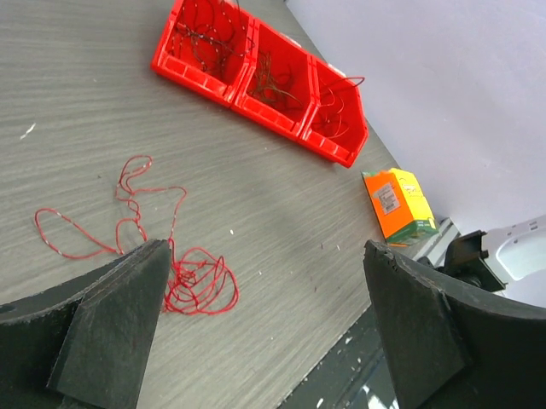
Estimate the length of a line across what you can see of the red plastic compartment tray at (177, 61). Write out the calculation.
Actual size ≈ 12.1 cm
Edge pixels: (166, 25), (250, 65)
Size in the image = √((250 - 166)² + (65 - 25)²) = 93 px
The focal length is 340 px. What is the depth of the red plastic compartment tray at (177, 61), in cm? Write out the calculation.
Depth = focal length · actual size / size in the image = 340 · 12.1 / 93 = 44.2 cm
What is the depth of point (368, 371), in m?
0.438
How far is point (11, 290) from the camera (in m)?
0.269
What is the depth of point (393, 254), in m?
0.121
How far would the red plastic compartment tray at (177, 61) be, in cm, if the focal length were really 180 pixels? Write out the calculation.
Depth = focal length · actual size / size in the image = 180 · 12.1 / 93 = 23.4 cm
